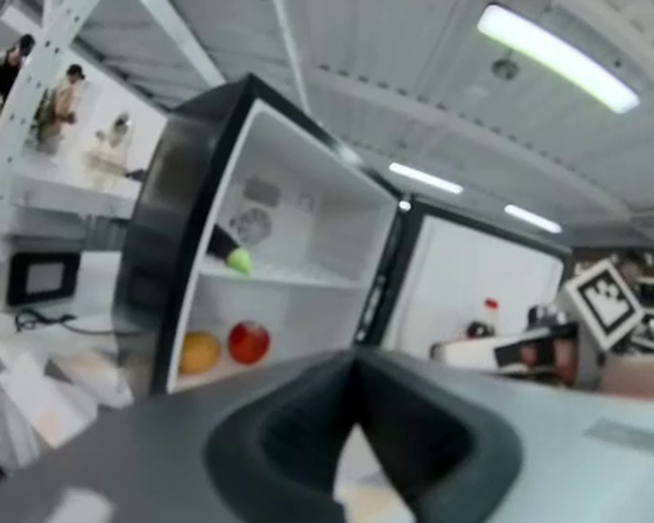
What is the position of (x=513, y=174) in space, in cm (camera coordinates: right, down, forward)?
(276.7, -122.7, 316.2)

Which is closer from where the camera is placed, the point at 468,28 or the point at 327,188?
the point at 327,188

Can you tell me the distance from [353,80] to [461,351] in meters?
3.193

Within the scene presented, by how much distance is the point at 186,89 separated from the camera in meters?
0.785

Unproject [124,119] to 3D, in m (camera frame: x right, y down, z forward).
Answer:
(-3.046, -1.962, 3.018)

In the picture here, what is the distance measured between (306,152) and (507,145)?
3.314 meters

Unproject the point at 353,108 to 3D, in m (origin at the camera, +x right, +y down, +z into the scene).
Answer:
(0.336, -2.040, 3.103)

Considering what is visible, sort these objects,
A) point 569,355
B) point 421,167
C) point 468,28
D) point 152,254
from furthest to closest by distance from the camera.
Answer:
point 421,167
point 468,28
point 152,254
point 569,355

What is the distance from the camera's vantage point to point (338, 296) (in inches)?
23.71

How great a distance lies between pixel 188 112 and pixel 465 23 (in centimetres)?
213.3

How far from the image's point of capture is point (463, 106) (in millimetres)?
2301

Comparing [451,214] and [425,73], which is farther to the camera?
[425,73]

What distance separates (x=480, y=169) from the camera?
136.84 inches

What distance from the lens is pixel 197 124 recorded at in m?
0.301

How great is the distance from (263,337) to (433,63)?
2.594m

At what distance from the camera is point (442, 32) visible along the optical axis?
1.443m

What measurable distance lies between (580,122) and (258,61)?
114.19 inches

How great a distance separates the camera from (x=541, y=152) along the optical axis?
2415 mm

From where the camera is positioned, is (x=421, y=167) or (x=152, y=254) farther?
(x=421, y=167)

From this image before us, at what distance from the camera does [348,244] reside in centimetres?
59.8

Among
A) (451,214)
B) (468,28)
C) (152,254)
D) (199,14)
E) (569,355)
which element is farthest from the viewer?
(468,28)

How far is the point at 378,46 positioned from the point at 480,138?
1.626 meters

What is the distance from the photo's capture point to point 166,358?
0.913 feet
